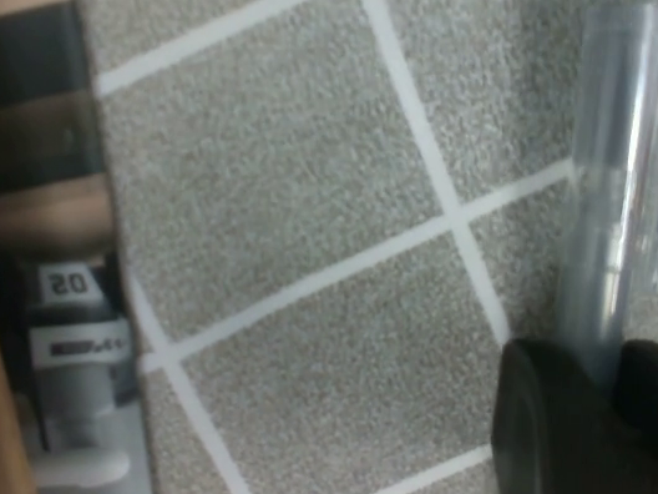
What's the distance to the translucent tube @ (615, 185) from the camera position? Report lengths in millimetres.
Its depth is about 110 mm.
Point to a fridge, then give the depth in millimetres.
This photo doesn't show any fridge.
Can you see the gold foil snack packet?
No.
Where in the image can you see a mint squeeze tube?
I can't find the mint squeeze tube in this picture.
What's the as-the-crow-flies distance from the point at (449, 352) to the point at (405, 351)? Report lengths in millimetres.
approx 7 mm
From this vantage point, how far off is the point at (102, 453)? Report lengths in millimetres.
I'd estimate 112 mm.
